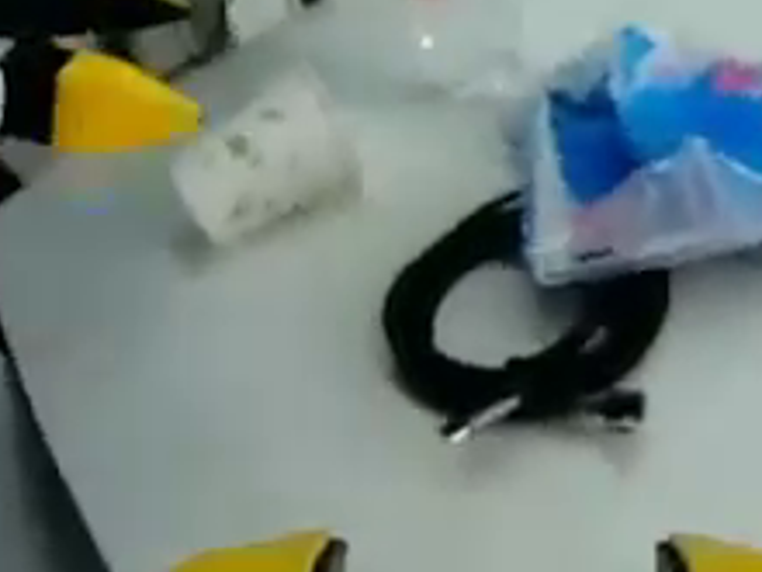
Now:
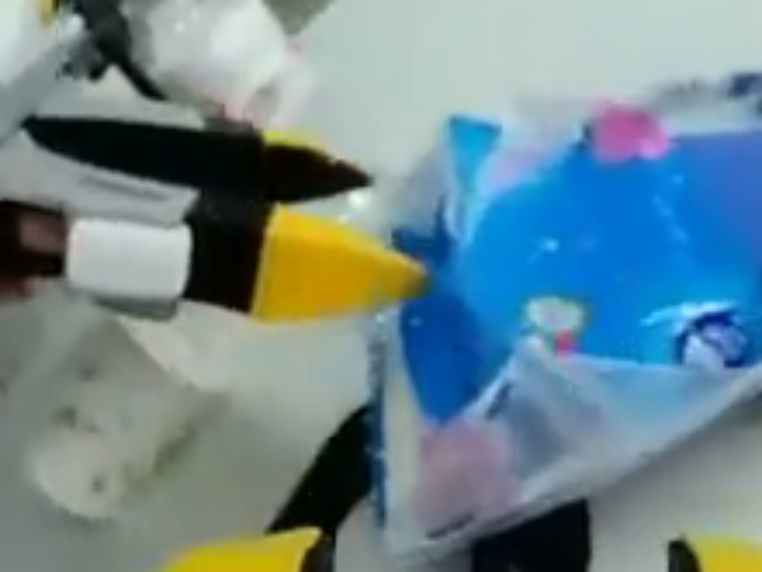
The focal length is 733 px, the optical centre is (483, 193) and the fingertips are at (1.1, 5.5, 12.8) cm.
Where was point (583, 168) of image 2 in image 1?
[706, 89]
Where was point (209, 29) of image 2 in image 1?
out of view
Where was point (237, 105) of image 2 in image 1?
out of view
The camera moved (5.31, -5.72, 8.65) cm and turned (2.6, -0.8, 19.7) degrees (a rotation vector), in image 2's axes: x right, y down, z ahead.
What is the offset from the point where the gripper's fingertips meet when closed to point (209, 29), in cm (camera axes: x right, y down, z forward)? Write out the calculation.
Match in image 1: out of view, so can't triangulate
Estimated depth: about 28.0 cm
Right of the camera: about -11.2 cm
Down from the camera: about -6.7 cm
From the fingertips = (right, down, depth) - fingertips = (-11.2, -6.7, 28.0) - (1.1, 5.5, 12.8) = (-12.3, -12.2, 15.2) cm
Between the fingers? no
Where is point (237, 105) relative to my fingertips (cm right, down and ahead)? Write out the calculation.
Match in image 1: out of view, so can't triangulate
Estimated depth: about 29.2 cm
Right of the camera: about -10.3 cm
Down from the camera: about -3.7 cm
From the fingertips = (right, down, depth) - fingertips = (-10.3, -3.7, 29.2) - (1.1, 5.5, 12.8) = (-11.4, -9.2, 16.4) cm
Between the fingers? no
